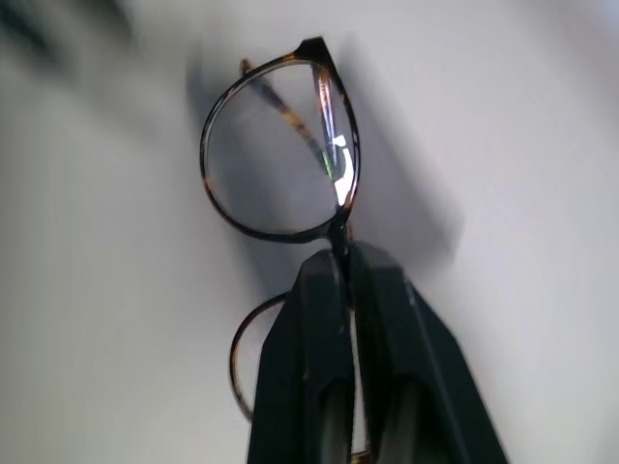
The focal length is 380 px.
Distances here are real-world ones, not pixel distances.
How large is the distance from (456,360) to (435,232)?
196 millimetres

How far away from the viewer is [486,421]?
5.8 cm

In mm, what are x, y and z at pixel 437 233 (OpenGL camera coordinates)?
(87, -1, -248)

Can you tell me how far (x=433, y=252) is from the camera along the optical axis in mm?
240

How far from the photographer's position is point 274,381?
62mm

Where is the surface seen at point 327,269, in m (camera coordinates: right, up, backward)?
(0.005, -0.008, -0.080)

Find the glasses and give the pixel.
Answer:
[280, 160]

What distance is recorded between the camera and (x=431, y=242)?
243mm

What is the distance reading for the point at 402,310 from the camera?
67mm

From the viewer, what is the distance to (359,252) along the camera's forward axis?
88mm

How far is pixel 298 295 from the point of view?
7.5cm

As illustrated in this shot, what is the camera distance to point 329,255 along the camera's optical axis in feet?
0.286
